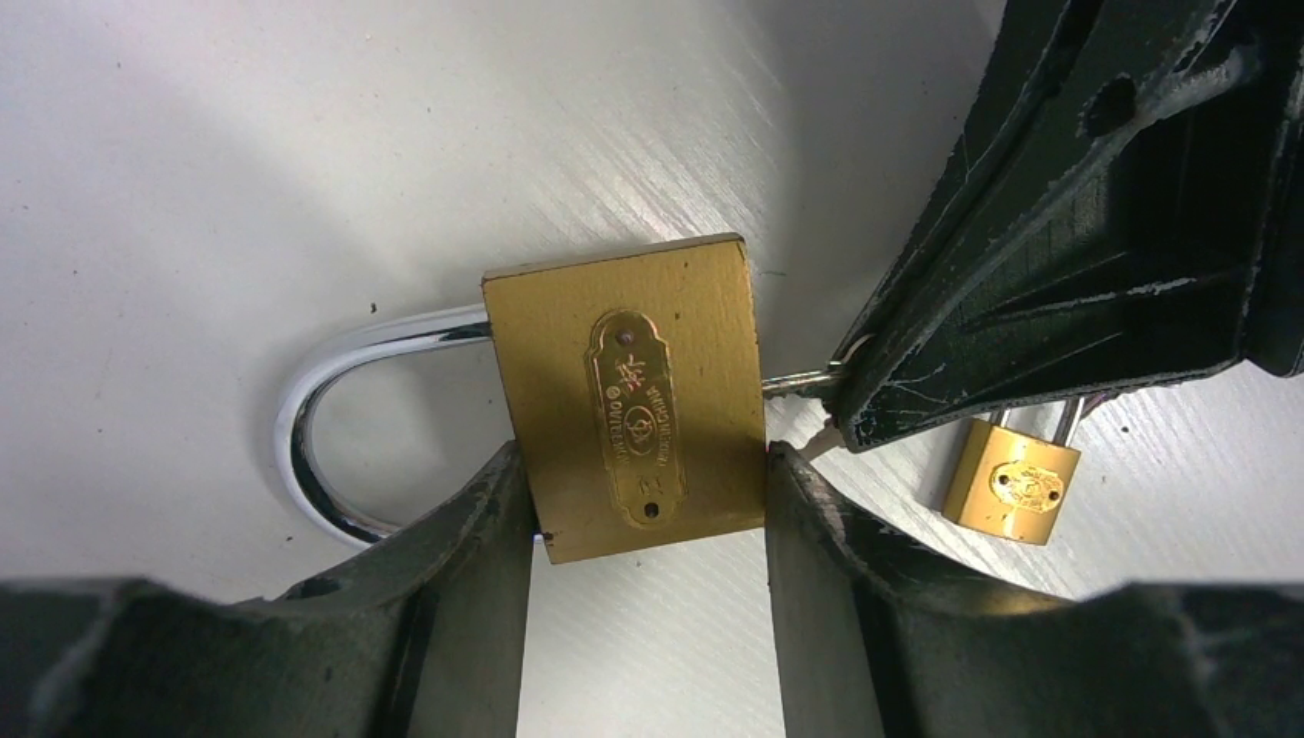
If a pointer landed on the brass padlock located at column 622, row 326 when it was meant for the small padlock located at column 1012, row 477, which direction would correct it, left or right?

right

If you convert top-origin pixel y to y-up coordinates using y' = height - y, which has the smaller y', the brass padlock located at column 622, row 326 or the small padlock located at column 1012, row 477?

the small padlock

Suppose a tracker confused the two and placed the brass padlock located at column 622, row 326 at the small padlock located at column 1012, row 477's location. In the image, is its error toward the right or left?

right

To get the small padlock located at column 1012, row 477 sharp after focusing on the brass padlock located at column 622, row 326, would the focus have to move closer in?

no

